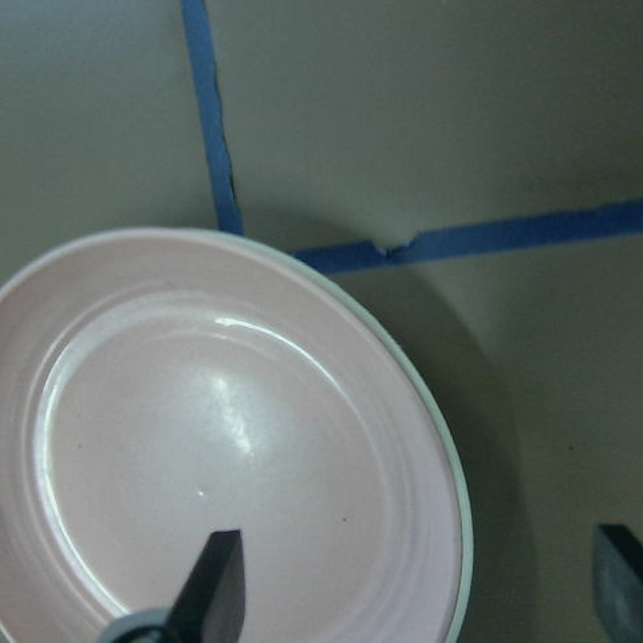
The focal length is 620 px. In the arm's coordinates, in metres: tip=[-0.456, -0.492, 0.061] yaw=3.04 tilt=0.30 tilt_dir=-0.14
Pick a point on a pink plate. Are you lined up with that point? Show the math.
Pink plate: at (158, 389)
Spot straight below the gripper: (444, 489)
Error right in the image: about -0.116 m
Error up in the image: about 0.025 m
Image right, in the arm's axes = (cos(yaw), sin(yaw)) = (cos(3.04), sin(3.04)) = (-0.995, 0.101)
Image up, in the arm's axes = (-sin(yaw), cos(yaw)) = (-0.101, -0.995)
Move = error right * image right + error up * image up = -0.116 * (-0.995, 0.101) + 0.025 * (-0.101, -0.995) = (0.113, -0.037) m
New position = tip + move = (-0.456, -0.492) + (0.113, -0.037) = (-0.343, -0.529) m
Length of the move = sqrt(0.113^2 + (-0.037)^2) = 0.119 m
Lined up (within 0.02 m)? 0.119 >= 0.02, so no
